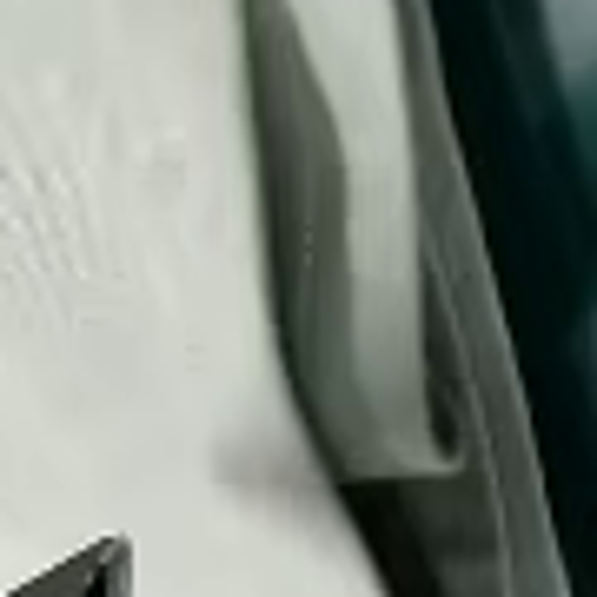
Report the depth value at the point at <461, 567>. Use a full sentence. The point at <461, 567> sits 0.193 meters from the camera.
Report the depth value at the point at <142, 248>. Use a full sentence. The point at <142, 248> sits 0.193 meters from the camera.
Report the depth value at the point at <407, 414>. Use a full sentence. The point at <407, 414> sits 0.186 meters from the camera.
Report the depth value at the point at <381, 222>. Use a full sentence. The point at <381, 222> sits 0.174 meters from the camera.
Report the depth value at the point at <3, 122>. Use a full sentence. The point at <3, 122> sits 0.196 meters from the camera.
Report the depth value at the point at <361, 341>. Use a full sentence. The point at <361, 341> sits 0.184 meters from the camera.
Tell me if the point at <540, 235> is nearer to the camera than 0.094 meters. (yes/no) No
